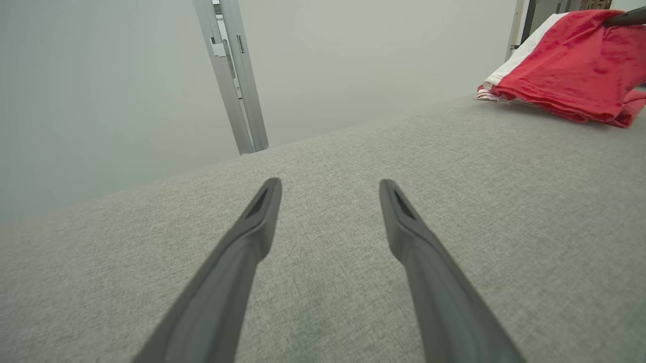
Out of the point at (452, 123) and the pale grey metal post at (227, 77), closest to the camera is the point at (452, 123).
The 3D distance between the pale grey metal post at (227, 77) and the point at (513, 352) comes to 24.0 in.
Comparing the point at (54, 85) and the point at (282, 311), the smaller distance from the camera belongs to the point at (282, 311).
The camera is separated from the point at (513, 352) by 1.9 in.
